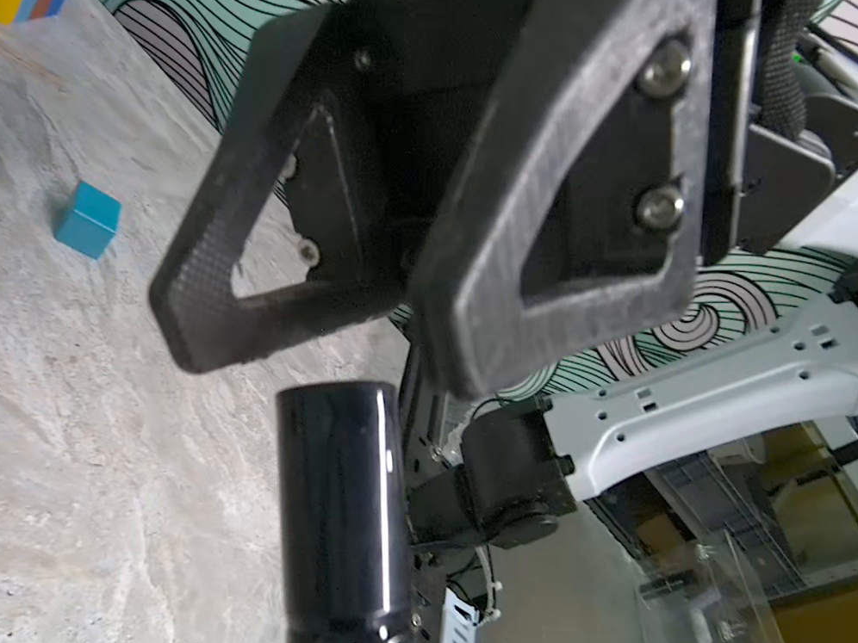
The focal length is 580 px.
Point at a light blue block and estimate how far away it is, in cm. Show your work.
Position in the image: (90, 223)
Endpoints: (76, 250), (105, 194)
Apparent size = √((105 - 76)² + (250 - 194)²) = 63 px
Physical size ≈ 4.0 cm
Depth = focal length × physical size / apparent size = 580 × 4.0 / 63 = 36.8 cm
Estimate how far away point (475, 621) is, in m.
0.517
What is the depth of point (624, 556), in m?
0.872
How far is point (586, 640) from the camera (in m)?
0.656
